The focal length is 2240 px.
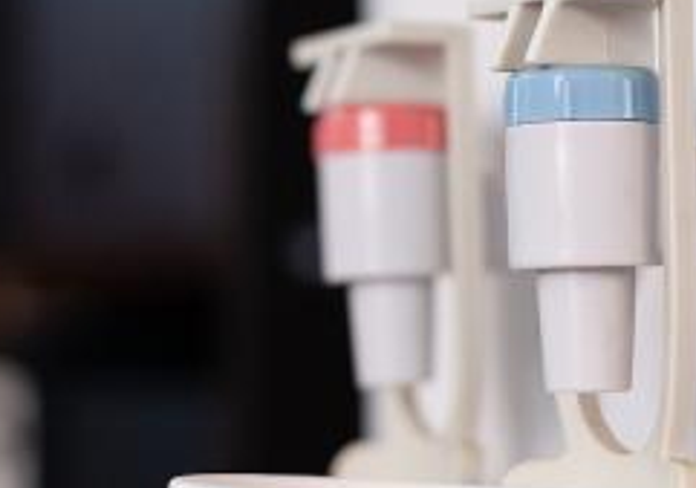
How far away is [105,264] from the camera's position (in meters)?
1.34

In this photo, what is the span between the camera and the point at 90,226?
4.45 ft

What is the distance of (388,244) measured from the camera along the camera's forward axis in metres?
0.63

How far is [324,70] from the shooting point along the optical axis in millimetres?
653

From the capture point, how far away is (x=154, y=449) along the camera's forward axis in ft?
3.88

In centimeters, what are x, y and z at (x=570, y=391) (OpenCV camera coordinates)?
(5, 3, 53)

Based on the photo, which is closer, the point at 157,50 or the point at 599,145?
the point at 599,145

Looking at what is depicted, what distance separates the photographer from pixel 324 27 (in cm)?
97

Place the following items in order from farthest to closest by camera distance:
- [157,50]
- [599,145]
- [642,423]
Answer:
[157,50] > [642,423] > [599,145]

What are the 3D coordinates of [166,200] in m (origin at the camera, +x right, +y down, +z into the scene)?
(-0.10, -0.02, 1.22)

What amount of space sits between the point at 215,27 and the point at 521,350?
365mm

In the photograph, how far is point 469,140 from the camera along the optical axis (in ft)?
2.08

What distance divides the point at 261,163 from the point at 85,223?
0.40m

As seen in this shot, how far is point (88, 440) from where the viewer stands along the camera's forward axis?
1259mm

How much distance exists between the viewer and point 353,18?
3.11 ft

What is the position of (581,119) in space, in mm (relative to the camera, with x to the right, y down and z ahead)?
(54, -28, 515)

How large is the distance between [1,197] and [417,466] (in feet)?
3.01

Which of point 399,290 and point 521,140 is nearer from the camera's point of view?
point 521,140

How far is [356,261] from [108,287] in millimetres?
976

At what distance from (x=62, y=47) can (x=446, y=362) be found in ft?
2.45

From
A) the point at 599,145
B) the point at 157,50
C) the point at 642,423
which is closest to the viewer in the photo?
the point at 599,145

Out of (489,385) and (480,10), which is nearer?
(480,10)

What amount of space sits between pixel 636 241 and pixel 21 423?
0.94 metres
